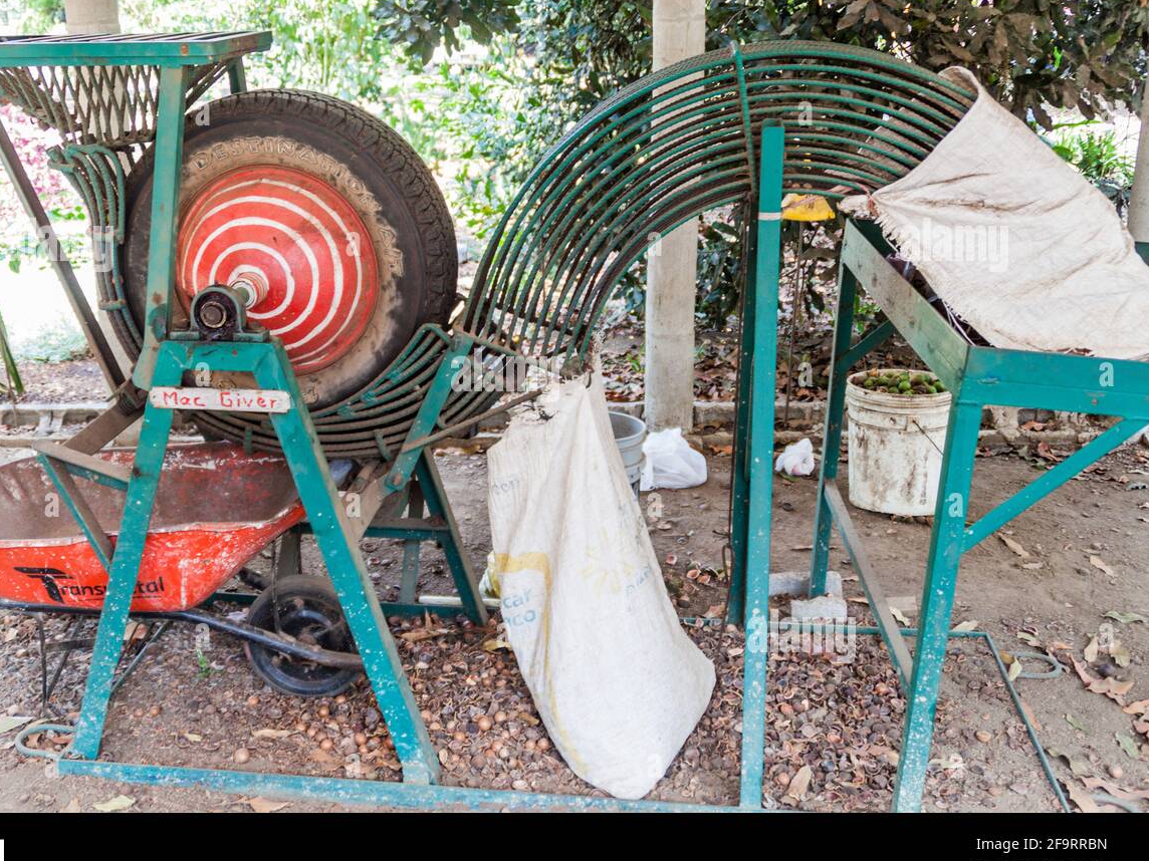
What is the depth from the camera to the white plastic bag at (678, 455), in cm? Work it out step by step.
Edge pixels: (642, 469), (707, 469)
Physical span across the line of sight ~ 30.6 cm
Span in pixels = 707 - 642 = 65 px
Focal length ~ 1080 px
Depth = focal length * physical span / span in pixels = 1080 * 30.6 / 65 = 508.4 cm
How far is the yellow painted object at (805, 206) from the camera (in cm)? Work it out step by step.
Edge pixels: (781, 211), (835, 212)
Physical span across the line of sight ~ 23.6 cm
Span in pixels = sqrt((835 - 781)**2 + (212 - 211)**2) = 54 px
Depth = focal length * physical span / span in pixels = 1080 * 23.6 / 54 = 472.0 cm
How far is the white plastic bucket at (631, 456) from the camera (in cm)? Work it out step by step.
Edge pixels: (613, 409), (639, 491)
Physical span across the line of sight ~ 34.6 cm
Span in pixels = sqrt((639 - 613)**2 + (491 - 409)**2) = 86 px
Depth = focal length * physical span / span in pixels = 1080 * 34.6 / 86 = 434.5 cm
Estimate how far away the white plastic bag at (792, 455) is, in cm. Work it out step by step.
Edge pixels: (774, 461), (815, 461)
Physical span across the line of sight ~ 19.4 cm
Span in pixels = 815 - 774 = 41 px
Depth = focal length * physical span / span in pixels = 1080 * 19.4 / 41 = 511.0 cm
